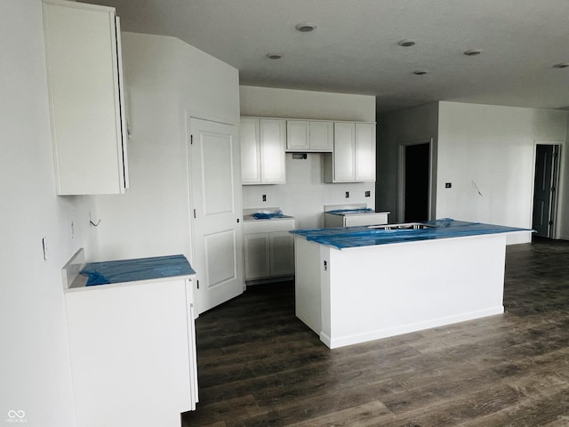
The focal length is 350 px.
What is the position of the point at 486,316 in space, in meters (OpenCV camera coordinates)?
(2.05, 1.04, 3.56)

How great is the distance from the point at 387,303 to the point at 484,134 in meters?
5.10

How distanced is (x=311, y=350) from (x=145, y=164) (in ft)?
7.39

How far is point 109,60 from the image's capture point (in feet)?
5.86

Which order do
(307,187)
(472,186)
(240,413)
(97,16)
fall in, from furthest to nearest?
1. (472,186)
2. (307,187)
3. (240,413)
4. (97,16)

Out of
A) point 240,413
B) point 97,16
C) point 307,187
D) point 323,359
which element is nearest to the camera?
point 97,16

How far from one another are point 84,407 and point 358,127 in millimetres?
4758

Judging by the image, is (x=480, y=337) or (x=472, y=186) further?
(x=472, y=186)

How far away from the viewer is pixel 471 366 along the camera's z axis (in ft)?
8.60

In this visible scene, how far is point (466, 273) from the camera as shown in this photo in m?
3.43

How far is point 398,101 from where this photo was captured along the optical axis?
20.7 feet

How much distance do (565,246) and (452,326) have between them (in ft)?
17.2

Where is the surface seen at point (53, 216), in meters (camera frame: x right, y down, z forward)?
(-1.09, 0.01, 1.67)

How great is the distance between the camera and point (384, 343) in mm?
3000

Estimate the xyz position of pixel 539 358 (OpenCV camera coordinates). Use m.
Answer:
(1.98, 1.12, 2.74)

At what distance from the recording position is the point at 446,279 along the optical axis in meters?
3.34

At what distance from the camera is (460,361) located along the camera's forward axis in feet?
8.86

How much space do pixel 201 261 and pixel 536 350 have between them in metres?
3.11

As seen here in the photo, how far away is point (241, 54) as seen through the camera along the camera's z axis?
12.4 feet

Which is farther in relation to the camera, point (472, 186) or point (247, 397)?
point (472, 186)

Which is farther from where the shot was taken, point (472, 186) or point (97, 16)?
point (472, 186)

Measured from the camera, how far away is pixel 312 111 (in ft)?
17.5

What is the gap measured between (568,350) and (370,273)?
169 centimetres
